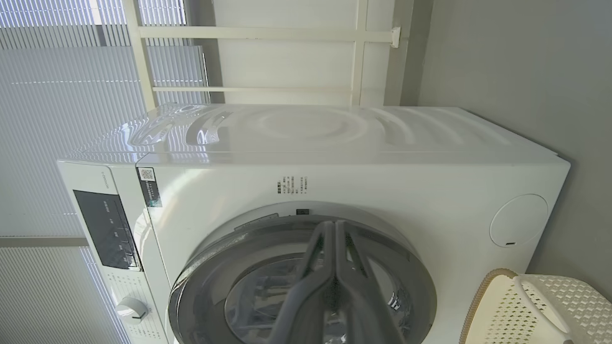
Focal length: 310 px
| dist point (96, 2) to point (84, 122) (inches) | 17.7 |
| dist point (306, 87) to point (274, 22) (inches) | 9.2 |
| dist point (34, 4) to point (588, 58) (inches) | 62.1 |
